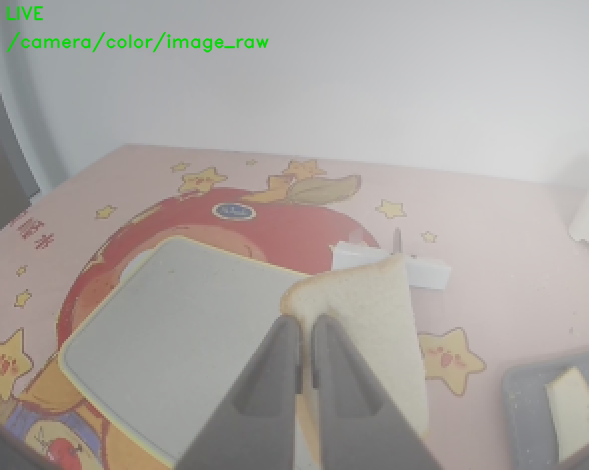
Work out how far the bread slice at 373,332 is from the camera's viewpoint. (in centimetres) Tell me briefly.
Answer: Close to 9.6 centimeters.
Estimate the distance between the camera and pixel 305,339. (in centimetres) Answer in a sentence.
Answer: The depth is 8.7 centimeters.
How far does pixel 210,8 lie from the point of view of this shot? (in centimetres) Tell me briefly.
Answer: Close to 31.5 centimeters.
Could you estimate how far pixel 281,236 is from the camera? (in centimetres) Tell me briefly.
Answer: Estimated at 31.3 centimeters.
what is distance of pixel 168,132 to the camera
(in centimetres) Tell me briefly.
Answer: Estimated at 51.3 centimeters.
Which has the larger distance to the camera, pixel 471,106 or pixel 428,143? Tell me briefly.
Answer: pixel 428,143
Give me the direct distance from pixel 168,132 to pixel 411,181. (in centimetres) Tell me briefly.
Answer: Best guess: 50.8 centimeters.
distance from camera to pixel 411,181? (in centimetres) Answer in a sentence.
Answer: It's about 38.7 centimeters away.
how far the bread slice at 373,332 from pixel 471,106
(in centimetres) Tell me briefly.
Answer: Straight line: 40.3 centimeters.
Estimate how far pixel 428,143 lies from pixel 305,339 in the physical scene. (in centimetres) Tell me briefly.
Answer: Straight line: 40.9 centimeters.
